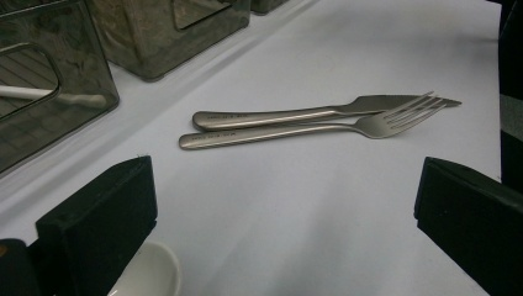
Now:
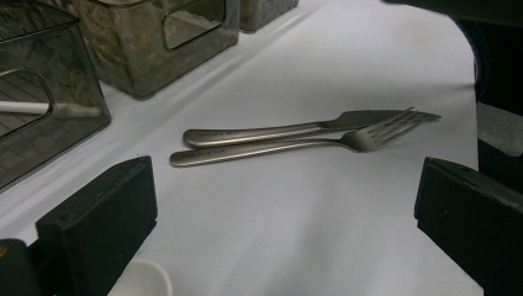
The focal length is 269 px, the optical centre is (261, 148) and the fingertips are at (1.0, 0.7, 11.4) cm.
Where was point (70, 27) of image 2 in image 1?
[78, 1]
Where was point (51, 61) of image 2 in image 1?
[58, 38]
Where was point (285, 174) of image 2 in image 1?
[297, 159]
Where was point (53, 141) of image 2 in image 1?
[62, 120]
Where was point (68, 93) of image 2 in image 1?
[75, 71]
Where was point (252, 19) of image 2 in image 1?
[264, 0]
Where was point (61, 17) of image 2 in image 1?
out of view
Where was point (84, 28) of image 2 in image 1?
[91, 5]
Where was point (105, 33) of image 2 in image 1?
[113, 11]
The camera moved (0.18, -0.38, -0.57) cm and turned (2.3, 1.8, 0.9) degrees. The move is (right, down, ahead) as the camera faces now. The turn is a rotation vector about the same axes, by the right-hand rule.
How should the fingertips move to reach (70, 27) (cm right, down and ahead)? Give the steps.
In image 1: (78, 1)
Lens distortion: small
Without the rotation = (78, 1) rotated by (-2.3, -1.8, -0.9) degrees = (67, 15)
Shift in y = 15 - 27 = -12 px
Pixels from centre = 15 - 148 = -133 px
Depth = (focal length * move down - pixels from centre * move ahead) / shift = (269 * (-0.38) - (-133) * (-0.57)) / (-12) = (-102.22 - 75.81) / (-12) = -178.03 / (-12) = 14.8 cm
Right of the camera = (x - centre x) * depth / focal length = (70 - 261) * 14.8 / 269 = -10.5 cm
Down from the camera = (y - centre y) * depth / focal length = (27 - 148) * 14.8 / 269 = -6.7 cm
Offset = (right, down, depth) - fingertips = (-10.5, -6.7, 14.8) - (1.0, 0.7, 11.4) = (-11.5, -7.4, 3.4) cm
Between the fingers? no
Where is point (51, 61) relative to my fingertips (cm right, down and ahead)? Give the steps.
In image 1: (58, 38)
Lens distortion: small
Without the rotation = (58, 38) rotated by (-2.3, -1.8, -0.9) degrees = (46, 51)
Shift in y = 51 - 61 = -10 px
Pixels from centre = 51 - 148 = -97 px
Depth = (focal length * move down - pixels from centre * move ahead) / shift = (269 * (-0.38) - (-97) * (-0.57)) / (-10) = (-102.22 - 55.29) / (-10) = -157.51 / (-10) = 15.8 cm
Right of the camera: about -12.5 cm
Down from the camera: about -5.2 cm
Offset = (right, down, depth) - fingertips = (-12.5, -5.2, 15.8) - (1.0, 0.7, 11.4) = (-13.5, -5.9, 4.4) cm
Between the fingers? no
